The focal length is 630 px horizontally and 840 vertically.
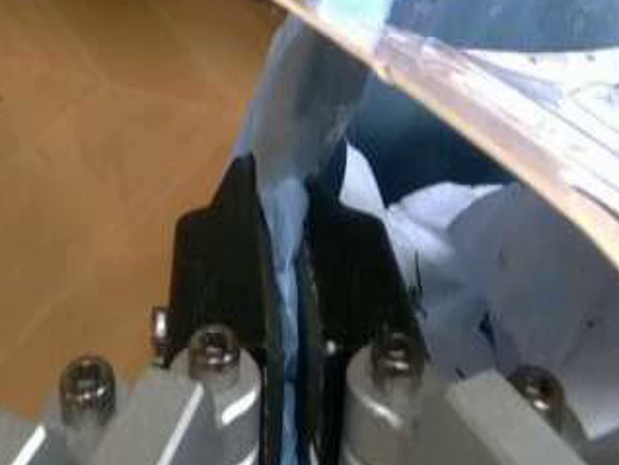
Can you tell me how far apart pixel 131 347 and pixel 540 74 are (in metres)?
0.613

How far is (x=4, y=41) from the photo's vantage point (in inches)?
29.90

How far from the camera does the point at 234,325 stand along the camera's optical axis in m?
0.085

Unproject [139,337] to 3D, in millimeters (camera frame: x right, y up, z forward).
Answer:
(-198, -91, 710)

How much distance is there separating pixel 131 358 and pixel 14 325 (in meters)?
0.131

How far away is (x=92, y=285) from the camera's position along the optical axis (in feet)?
2.313

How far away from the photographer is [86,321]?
68.6cm

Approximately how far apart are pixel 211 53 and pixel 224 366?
35.02 inches

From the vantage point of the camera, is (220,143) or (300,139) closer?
(300,139)

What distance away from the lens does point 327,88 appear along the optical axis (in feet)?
0.406

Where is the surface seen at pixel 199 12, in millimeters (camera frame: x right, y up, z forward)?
(-172, 255, 952)

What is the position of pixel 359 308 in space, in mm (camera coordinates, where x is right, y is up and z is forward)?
(7, -8, 95)

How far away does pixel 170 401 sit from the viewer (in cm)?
7.1

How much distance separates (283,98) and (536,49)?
92 mm

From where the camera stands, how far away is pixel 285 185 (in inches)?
4.64

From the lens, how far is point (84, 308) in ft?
2.262

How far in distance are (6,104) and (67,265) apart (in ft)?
0.589

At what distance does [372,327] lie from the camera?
94 mm

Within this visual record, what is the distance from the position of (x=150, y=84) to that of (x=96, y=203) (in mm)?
174
